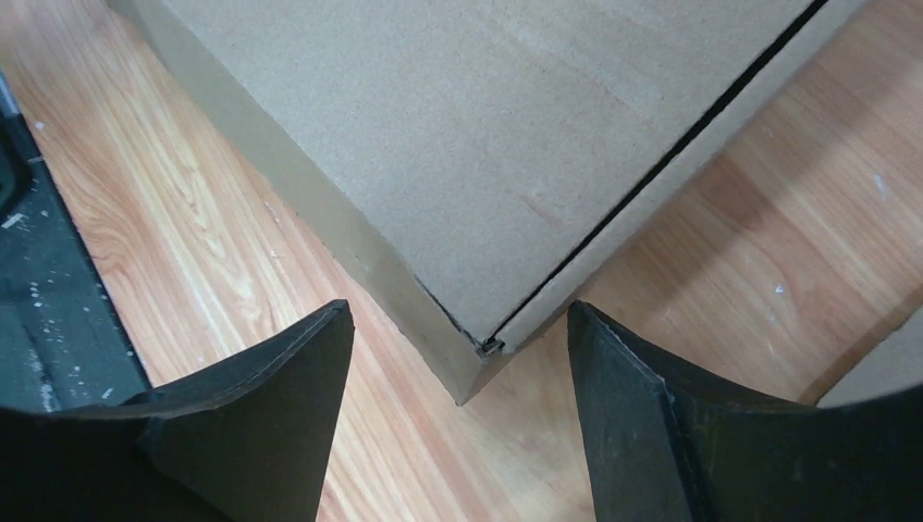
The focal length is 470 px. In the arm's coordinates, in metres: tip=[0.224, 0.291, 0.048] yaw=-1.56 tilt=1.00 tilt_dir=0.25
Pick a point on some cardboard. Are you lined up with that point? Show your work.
Cardboard: at (476, 135)
Where the gripper would land if it went straight down: (473, 311)
Error right in the image ≈ 0.025 m
Error up in the image ≈ 0.045 m
Image right, in the arm's axes = (cos(yaw), sin(yaw)) = (cos(-1.56), sin(-1.56)) = (0.011, -1.000)
Image up, in the arm's axes = (-sin(yaw), cos(yaw)) = (1.000, 0.011)
Move = error right × image right + error up × image up = 0.025 × (0.011, -1.000) + 0.045 × (1.000, 0.011) = (0.045, -0.025) m
Goal = tip + move = (0.224, 0.291) + (0.045, -0.025) = (0.269, 0.266) m
Distance to move = √(0.045² + (-0.025)²) = 0.051 m
Lined up (within 0.02 m)? 0.051 ≥ 0.02, so no
